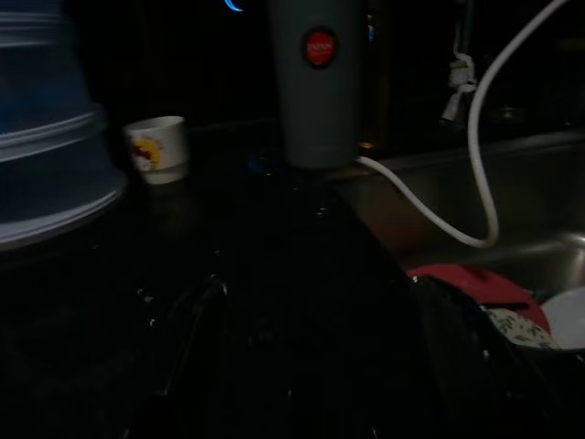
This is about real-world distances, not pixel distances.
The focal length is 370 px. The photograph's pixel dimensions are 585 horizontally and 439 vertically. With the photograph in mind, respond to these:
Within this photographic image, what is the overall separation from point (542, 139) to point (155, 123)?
2.030 feet

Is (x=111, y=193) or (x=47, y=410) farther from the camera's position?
(x=111, y=193)

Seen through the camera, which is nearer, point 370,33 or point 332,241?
point 332,241

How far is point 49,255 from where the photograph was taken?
382 millimetres

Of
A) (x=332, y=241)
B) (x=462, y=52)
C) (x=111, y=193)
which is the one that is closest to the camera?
(x=332, y=241)

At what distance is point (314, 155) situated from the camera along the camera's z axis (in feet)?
1.700

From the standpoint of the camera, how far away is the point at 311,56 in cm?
45.2

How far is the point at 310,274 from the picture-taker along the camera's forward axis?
0.306 m

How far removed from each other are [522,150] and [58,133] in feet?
2.154

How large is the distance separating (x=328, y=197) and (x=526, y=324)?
1.056 feet

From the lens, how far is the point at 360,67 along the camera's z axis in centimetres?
48.7

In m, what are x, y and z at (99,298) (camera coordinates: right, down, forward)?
(-0.161, 0.064, 0.302)

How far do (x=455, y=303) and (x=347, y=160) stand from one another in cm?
46.5

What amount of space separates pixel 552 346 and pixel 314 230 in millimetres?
348

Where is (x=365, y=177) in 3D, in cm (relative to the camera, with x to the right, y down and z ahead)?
(10.5, -6.4, 56.2)

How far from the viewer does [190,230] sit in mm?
400

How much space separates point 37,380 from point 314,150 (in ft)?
1.292

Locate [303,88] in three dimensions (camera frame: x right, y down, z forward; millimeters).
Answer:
(10, -169, 477)

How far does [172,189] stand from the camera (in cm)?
51.3

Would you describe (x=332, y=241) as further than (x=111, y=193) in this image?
No

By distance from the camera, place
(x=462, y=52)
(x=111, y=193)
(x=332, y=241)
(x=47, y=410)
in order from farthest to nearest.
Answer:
(x=462, y=52), (x=111, y=193), (x=332, y=241), (x=47, y=410)

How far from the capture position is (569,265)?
2.088ft

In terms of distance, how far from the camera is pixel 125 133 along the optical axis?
50.6cm
